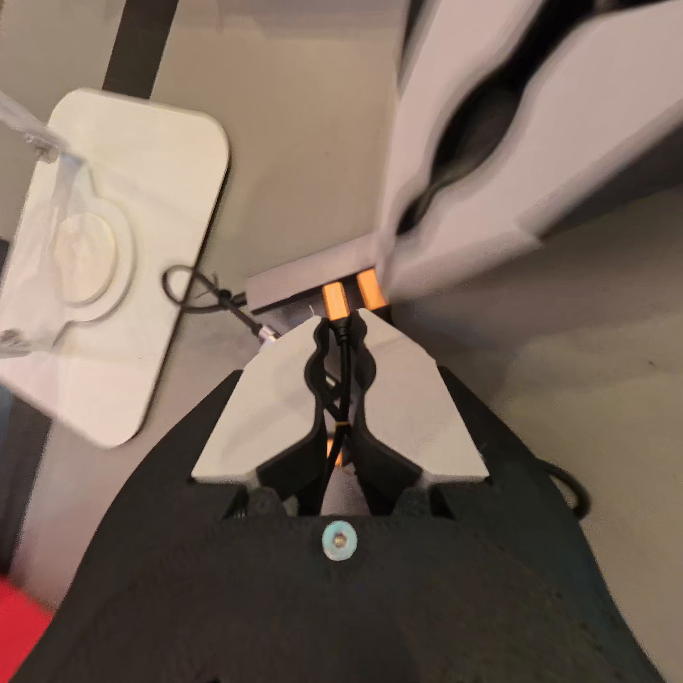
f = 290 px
### Is pixel (542, 154) nearer to the point the photo was taken from than pixel (60, 255)?
yes

### Pixel (541, 472) vs pixel (23, 517), which is nearer the lens?
pixel (541, 472)

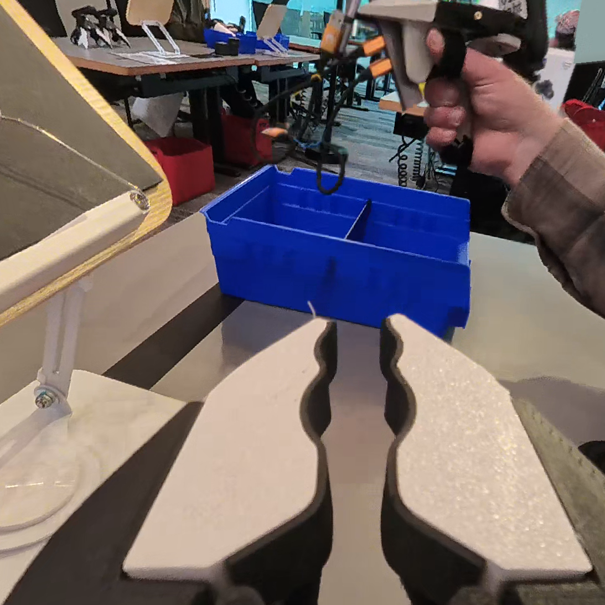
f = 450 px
### Is pixel (386, 180) nearer to the point the photo was taken from than pixel (154, 181)?
no

### Pixel (600, 428) vs pixel (409, 177), which is nearer the lens?
pixel (600, 428)

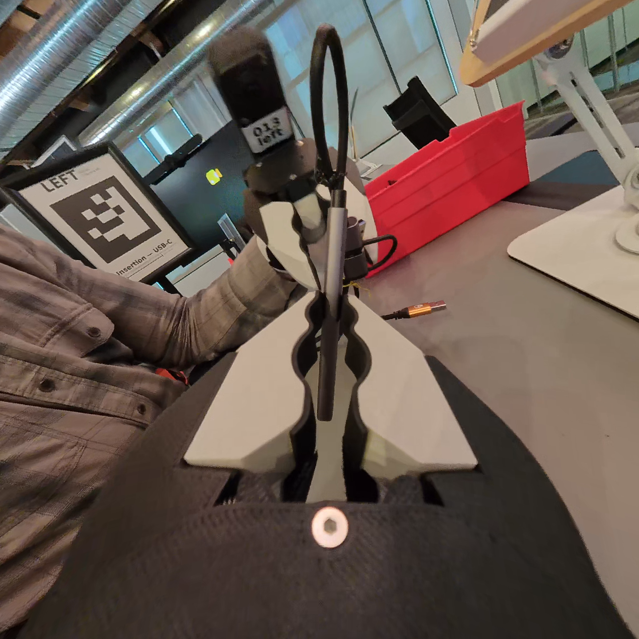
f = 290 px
### Is pixel (113, 4) nearer to the point the photo was taken from than pixel (8, 207)?
yes

### Pixel (492, 23) vs pixel (626, 595), which is nearer the lens?
pixel (626, 595)

